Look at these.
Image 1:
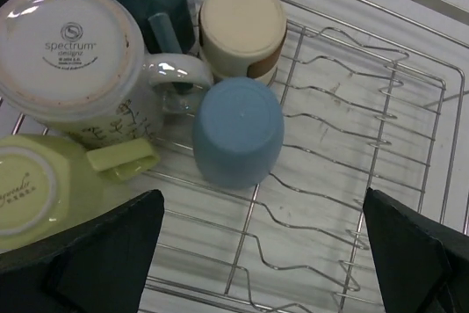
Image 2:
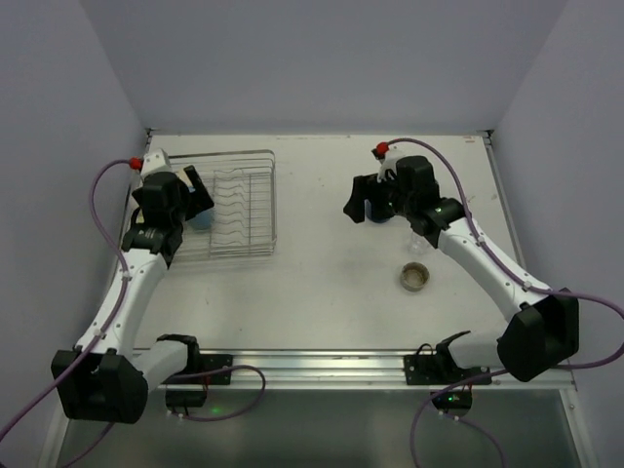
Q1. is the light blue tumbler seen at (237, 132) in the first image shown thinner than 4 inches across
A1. yes

